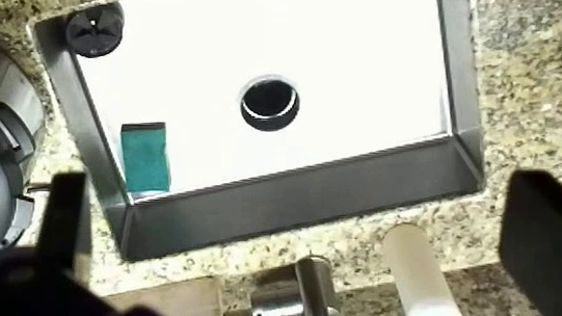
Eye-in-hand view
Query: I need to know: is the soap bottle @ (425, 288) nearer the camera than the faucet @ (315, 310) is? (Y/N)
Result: N
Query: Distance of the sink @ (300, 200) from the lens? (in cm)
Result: Depth: 114.5 cm.
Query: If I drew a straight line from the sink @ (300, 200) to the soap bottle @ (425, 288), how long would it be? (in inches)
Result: ~9.3 in
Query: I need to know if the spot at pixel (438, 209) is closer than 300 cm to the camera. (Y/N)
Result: Y
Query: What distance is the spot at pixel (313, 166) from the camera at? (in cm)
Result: It's about 120.9 cm away.
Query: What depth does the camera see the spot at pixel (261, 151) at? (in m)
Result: It's 1.208 m away.
